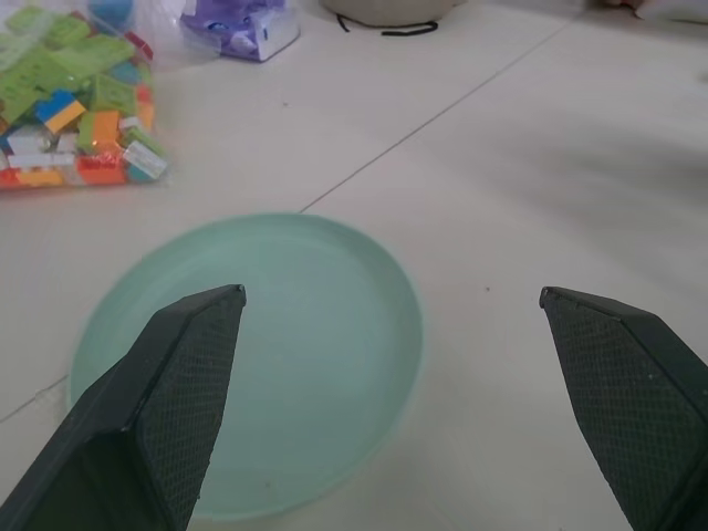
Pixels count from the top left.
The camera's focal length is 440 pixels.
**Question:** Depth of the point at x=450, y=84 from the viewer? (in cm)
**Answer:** The point at x=450, y=84 sits about 47.1 cm away.

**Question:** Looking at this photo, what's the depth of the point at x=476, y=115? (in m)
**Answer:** 0.425 m.

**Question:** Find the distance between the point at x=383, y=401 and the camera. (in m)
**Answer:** Somewhere near 0.218 m.

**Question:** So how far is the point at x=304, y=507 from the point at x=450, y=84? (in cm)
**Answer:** Close to 43.1 cm.

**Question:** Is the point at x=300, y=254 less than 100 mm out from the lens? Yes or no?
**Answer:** No.

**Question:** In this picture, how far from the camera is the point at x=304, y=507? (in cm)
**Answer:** About 18.7 cm.

